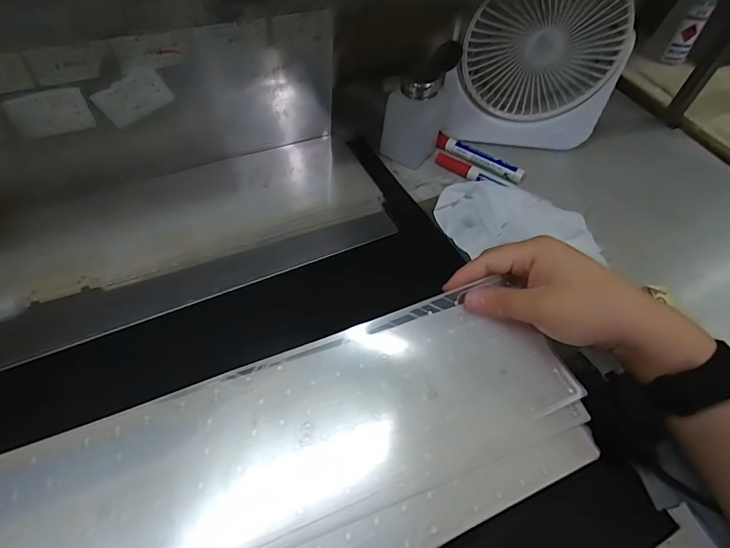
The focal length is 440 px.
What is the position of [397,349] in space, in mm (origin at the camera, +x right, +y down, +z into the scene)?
(24, 57, 327)

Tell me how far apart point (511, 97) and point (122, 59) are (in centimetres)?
40.1

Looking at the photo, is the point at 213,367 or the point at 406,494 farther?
the point at 213,367

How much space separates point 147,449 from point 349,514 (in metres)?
0.135

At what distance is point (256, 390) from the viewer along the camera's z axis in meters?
0.303

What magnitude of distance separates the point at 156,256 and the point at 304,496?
0.865 ft

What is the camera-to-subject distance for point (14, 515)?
0.255 metres

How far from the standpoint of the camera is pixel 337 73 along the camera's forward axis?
0.635m

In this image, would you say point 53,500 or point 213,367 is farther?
point 213,367

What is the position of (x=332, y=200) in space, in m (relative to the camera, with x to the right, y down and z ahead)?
(-0.035, -0.079, 0.466)

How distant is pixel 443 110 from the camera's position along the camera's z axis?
502mm

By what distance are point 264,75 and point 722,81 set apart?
2.333 ft

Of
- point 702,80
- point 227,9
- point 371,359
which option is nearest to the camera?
point 227,9

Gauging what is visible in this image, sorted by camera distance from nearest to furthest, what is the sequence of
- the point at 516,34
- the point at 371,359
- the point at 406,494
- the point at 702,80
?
the point at 406,494 < the point at 371,359 < the point at 516,34 < the point at 702,80

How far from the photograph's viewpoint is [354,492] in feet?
0.886

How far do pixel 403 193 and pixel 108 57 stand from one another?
30.1 cm

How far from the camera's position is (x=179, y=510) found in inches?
10.17

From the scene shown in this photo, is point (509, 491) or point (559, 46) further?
point (559, 46)

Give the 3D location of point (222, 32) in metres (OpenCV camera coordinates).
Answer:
(-0.129, -0.219, 0.395)

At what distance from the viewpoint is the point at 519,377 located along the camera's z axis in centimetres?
32.5

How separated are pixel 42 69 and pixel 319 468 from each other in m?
0.374

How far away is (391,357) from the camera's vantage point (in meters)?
0.324

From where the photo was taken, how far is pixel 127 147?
1.498 feet
